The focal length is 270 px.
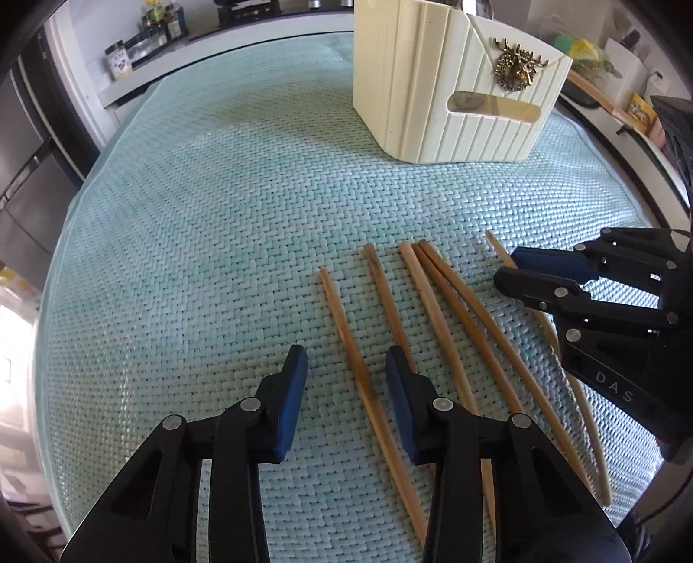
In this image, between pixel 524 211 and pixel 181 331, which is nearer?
pixel 181 331

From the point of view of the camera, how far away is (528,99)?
127mm

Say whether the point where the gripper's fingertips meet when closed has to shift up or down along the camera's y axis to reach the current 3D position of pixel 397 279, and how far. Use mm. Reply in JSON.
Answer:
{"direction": "up", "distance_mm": 39}

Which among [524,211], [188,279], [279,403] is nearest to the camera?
[279,403]

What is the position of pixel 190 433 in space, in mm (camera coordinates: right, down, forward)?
(-49, 47, 66)

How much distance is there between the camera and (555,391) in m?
0.109

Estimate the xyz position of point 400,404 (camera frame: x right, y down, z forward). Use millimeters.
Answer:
(20, 43, 89)

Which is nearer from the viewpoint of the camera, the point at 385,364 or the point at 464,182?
the point at 385,364

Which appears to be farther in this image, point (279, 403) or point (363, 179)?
point (363, 179)

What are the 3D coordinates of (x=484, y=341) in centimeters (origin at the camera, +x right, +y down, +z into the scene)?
(7.2, 2.8, 12.2)

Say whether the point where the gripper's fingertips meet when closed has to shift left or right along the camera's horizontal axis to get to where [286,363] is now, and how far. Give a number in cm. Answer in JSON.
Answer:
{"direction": "left", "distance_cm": 2.4}

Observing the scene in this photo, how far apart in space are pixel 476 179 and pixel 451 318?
120 mm

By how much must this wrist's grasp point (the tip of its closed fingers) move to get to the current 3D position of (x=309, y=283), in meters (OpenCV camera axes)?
(-0.018, -0.037, 0.012)

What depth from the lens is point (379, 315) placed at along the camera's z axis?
0.440 feet

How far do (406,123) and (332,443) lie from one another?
194 millimetres

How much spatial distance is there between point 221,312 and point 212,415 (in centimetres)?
5.6

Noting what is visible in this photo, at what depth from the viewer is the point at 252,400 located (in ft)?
0.259

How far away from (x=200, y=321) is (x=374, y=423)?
0.345 ft

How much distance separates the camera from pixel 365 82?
6.82 inches

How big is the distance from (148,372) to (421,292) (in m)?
0.161

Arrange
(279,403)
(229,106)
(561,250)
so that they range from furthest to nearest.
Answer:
(229,106) → (561,250) → (279,403)

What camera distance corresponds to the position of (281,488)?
97 millimetres

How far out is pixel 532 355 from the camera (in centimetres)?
12.0

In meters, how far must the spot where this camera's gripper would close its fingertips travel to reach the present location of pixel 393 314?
0.033

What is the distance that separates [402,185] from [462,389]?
136mm

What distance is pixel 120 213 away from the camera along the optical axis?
0.174m

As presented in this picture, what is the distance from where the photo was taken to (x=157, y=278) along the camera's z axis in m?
0.145
